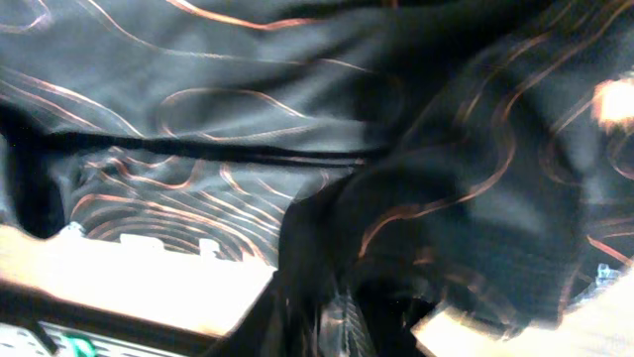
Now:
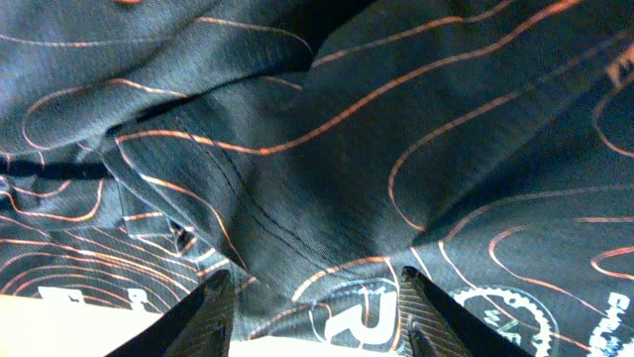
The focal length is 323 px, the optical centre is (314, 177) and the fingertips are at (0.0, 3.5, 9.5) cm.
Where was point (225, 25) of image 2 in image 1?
[346, 67]
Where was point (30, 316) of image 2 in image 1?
[106, 256]
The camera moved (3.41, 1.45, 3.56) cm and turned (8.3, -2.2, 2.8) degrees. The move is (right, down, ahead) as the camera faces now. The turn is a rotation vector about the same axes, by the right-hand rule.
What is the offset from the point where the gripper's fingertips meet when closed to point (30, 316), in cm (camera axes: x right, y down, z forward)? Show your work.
Match in image 1: (106, 256)
Lens distortion: small
With the camera's turn undone = (106, 256) rotated by (-8.3, 2.2, -2.8) degrees = (119, 315)
Shift in x = 119 − 30 = 89 px
Pixels from centre = 119 − 314 = -195 px
Depth = (focal length × move right − pixels from centre × move ahead) ÷ shift = (323 × 3.41 − (-195) × 3.56) ÷ 89 = (1101.43 − (-694.2)) ÷ 89 = 1795.63 ÷ 89 = 20.2 cm
Right of the camera ≈ -18.0 cm
Down from the camera ≈ 8.8 cm
Offset = (right, down, depth) − fingertips = (-18.0, 8.8, 20.2) − (0.0, 3.5, 9.5) = (-18.0, 5.3, 10.7) cm
Between the fingers? no
